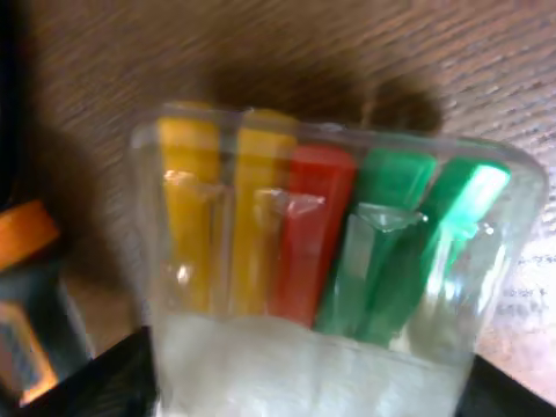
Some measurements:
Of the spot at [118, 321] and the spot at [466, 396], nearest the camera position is the spot at [466, 396].
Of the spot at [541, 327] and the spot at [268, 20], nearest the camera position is the spot at [268, 20].
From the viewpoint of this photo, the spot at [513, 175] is 83 mm away.
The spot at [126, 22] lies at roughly 80 mm from the camera.
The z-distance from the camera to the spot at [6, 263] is 92 mm.
